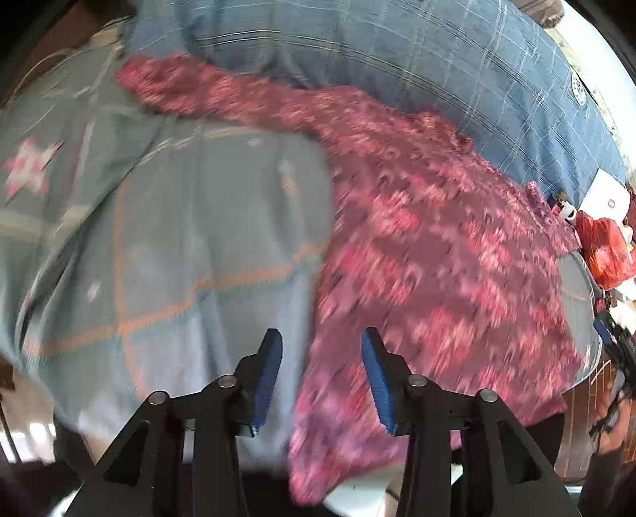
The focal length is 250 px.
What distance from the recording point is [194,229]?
214mm

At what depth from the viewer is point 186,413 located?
0.200 ft

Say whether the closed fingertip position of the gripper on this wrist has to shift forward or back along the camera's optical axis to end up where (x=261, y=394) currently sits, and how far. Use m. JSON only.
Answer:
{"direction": "back", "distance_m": 0.053}

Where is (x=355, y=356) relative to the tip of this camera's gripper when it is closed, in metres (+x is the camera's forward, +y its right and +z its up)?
(0.059, 0.029, -0.037)

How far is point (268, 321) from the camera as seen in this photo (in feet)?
0.645

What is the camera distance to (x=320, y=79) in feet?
1.185

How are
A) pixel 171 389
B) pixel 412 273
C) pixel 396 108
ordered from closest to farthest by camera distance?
pixel 171 389
pixel 412 273
pixel 396 108

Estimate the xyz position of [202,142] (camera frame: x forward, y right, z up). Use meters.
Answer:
(0.264, -0.154, 0.164)

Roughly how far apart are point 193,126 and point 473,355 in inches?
18.06

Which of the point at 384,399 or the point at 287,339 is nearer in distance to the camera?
the point at 384,399

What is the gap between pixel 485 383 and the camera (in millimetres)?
203

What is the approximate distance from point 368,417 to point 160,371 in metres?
0.180

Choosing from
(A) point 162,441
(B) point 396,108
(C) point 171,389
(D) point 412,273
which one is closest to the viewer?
(A) point 162,441

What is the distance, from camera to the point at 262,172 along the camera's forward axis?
0.850 feet

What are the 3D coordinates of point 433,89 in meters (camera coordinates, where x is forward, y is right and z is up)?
(0.379, 0.245, 0.385)

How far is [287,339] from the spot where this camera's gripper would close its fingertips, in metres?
0.069

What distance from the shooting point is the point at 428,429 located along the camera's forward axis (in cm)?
5.3

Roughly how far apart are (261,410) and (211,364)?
4.89 inches

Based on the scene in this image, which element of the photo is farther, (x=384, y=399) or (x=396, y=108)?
(x=396, y=108)

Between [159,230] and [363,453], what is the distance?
0.917ft

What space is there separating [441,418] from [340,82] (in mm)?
509

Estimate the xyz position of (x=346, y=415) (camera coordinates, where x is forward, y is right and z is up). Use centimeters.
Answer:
(16.9, 2.1, -11.7)

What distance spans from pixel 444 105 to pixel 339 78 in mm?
246

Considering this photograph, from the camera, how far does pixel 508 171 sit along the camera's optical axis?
0.519 meters

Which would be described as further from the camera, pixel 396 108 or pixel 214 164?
pixel 396 108

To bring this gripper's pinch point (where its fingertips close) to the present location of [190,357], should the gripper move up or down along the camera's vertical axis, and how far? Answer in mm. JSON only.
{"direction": "down", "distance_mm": 39}

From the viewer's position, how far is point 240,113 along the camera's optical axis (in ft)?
0.982
